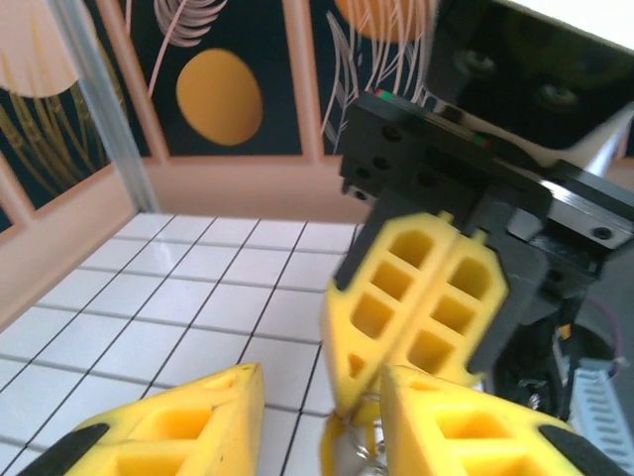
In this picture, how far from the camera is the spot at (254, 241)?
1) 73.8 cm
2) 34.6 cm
1
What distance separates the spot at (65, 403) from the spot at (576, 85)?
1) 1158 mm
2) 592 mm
2
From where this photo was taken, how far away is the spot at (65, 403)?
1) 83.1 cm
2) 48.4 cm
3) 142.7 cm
2
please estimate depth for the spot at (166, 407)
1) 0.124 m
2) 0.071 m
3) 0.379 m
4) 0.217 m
2
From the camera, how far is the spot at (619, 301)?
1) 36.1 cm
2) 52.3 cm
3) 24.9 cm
2
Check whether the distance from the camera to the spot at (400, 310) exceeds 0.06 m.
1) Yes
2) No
1
